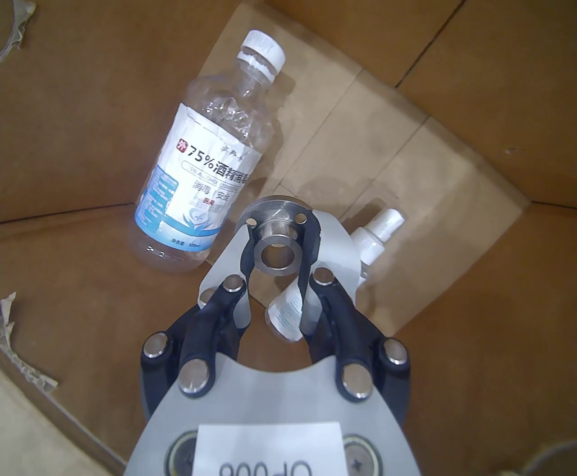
pixel [314, 134] further than 40 cm from cam
No
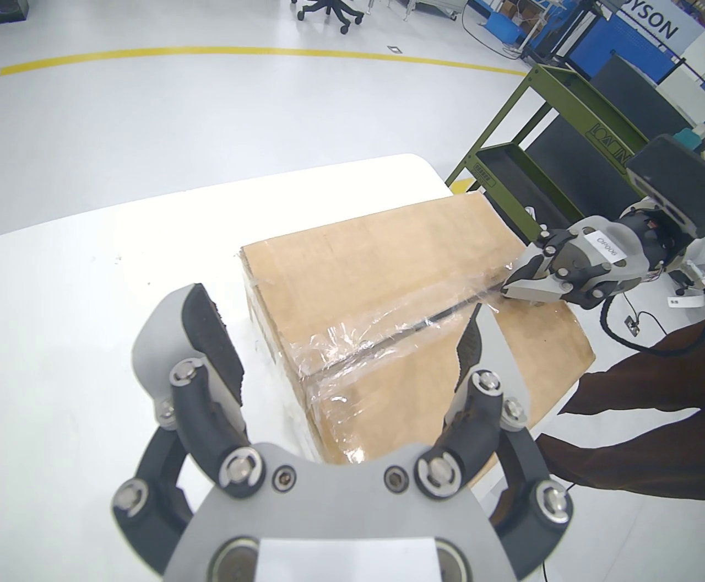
pixel [537, 479] further than 20 cm from cam
No
